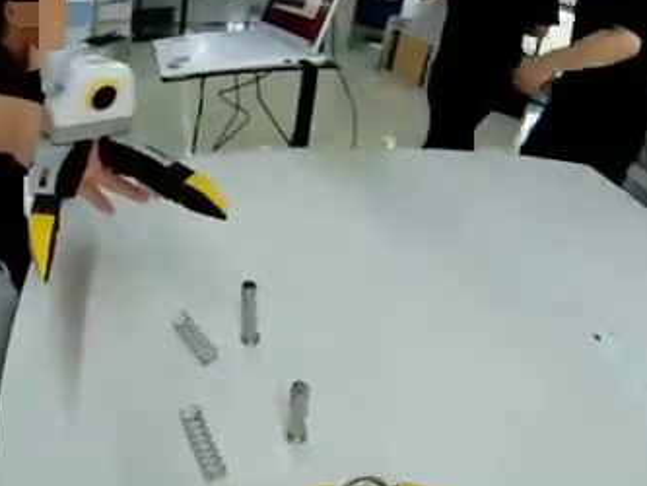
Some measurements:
In this photo, of the spot at [638, 345] and the spot at [57, 117], the one closer to the camera is the spot at [57, 117].
The range from the camera to the spot at [496, 465] is 24.9 cm.
As the crow flies, the spot at [496, 465] to the spot at [57, 117] is 42.5 cm.
Out of the spot at [579, 170] and the spot at [88, 298], the one further from the camera is the spot at [579, 170].
From the spot at [579, 170] to the spot at [173, 212] it is 95.1 cm.
